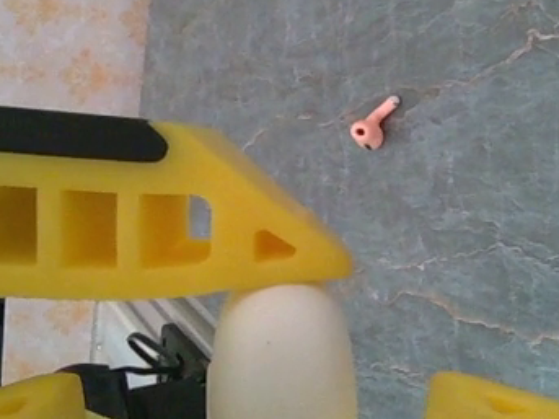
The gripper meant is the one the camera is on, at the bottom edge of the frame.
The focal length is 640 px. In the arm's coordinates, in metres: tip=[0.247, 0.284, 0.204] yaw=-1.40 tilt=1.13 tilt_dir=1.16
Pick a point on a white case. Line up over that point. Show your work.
White case: pixel (281, 413)
Going straight down, the gripper lands at: (256, 402)
Offset right in the picture ≈ 0.008 m
Offset up in the picture ≈ 0.001 m
Picture right, in the arm's axes = (cos(yaw), sin(yaw)) = (cos(-1.40), sin(-1.40)) = (0.170, -0.985)
Picture up, in the arm's axes = (-sin(yaw), cos(yaw)) = (0.985, 0.170)
Move = offset right × picture right + offset up × picture up = 0.008 × (0.170, -0.985) + 0.001 × (0.985, 0.170) = (0.002, -0.008) m
New position = tip + move = (0.247, 0.284) + (0.002, -0.008) = (0.249, 0.276) m
Distance to move = √(0.002² + (-0.008)²) = 0.008 m
Lined up before moving (within 0.02 m)? 0.008 < 0.02, so yes
